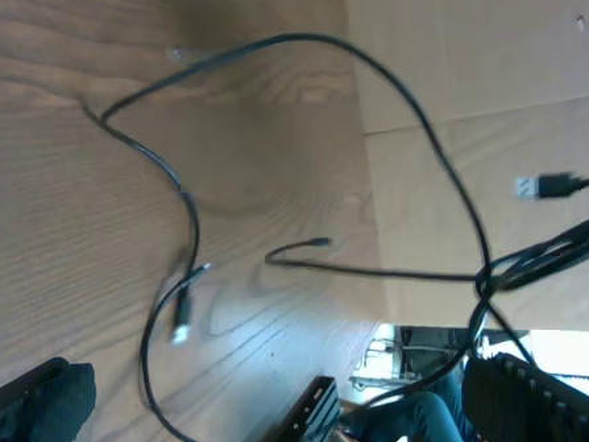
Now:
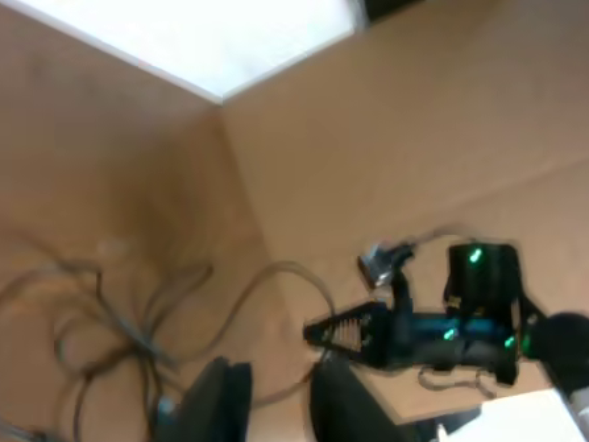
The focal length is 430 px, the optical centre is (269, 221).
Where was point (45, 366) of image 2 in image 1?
[92, 186]
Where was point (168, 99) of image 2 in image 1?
out of view
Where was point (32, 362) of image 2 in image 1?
[76, 177]
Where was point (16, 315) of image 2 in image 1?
[59, 115]
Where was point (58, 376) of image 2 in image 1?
[108, 202]
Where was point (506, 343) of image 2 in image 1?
moved
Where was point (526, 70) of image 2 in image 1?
out of view
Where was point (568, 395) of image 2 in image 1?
moved
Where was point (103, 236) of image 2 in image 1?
[179, 44]
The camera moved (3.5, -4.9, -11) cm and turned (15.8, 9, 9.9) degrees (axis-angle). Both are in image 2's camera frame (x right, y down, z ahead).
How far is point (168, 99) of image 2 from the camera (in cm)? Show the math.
Match in image 1: out of view, so can't triangulate
Depth by eye ≈ 79.5 cm
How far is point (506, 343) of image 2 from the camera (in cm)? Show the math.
Match in image 1: it moved, so can't triangulate
Depth by eye ≈ 40.8 cm
